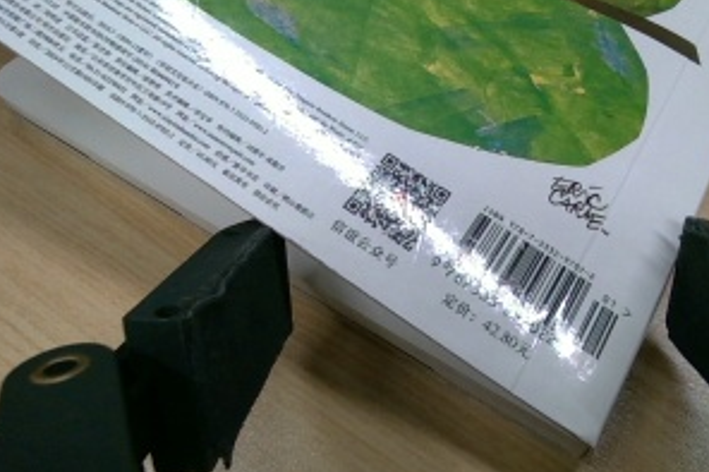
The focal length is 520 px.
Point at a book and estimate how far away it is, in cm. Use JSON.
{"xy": [456, 104], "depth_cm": 11.1}
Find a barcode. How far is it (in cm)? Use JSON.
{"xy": [547, 283], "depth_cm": 9.7}
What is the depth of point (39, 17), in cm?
11.0
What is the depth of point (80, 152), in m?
0.138
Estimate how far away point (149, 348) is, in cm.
6.2
